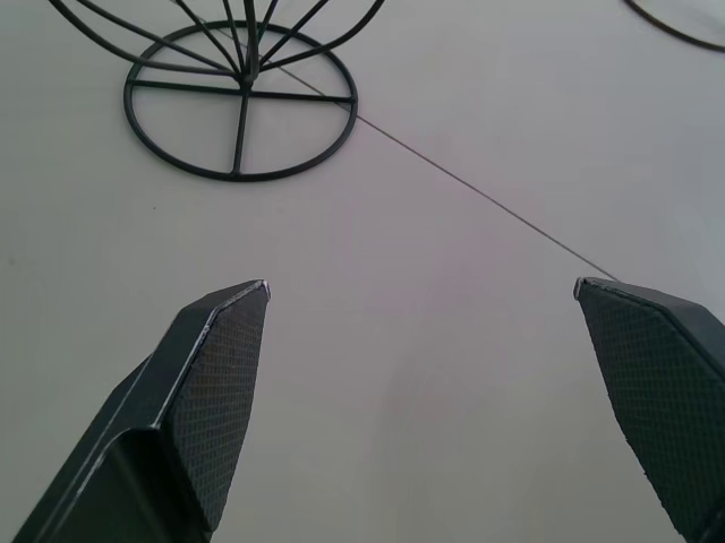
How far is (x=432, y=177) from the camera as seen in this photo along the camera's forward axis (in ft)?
0.795

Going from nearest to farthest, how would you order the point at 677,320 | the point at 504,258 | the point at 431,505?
the point at 677,320 → the point at 431,505 → the point at 504,258

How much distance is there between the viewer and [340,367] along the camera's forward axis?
0.595ft

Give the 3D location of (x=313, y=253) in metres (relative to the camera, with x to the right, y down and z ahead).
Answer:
(-0.020, -0.008, 0.206)

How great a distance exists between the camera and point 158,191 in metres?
0.208

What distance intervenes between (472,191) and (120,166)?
178 mm

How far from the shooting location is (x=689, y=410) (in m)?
0.065

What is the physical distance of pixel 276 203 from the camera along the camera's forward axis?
21.6 cm

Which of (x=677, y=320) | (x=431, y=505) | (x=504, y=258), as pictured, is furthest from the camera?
(x=504, y=258)

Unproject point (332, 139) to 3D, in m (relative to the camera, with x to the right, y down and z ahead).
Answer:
(-0.013, -0.072, 0.243)

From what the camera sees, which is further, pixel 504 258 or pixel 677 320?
pixel 504 258

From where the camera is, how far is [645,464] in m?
0.076

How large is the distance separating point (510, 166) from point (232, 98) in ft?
0.530

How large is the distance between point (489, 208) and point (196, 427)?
0.210 metres

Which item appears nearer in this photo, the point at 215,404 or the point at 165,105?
the point at 215,404

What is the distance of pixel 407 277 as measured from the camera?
0.210 metres

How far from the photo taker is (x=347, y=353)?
185 mm

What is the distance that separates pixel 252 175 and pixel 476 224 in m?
0.117

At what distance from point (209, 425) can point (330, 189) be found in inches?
6.76

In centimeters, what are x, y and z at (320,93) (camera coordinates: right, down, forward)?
(-2.1, -10.3, 25.8)

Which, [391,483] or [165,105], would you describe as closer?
[391,483]

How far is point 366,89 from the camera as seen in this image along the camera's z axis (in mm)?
266
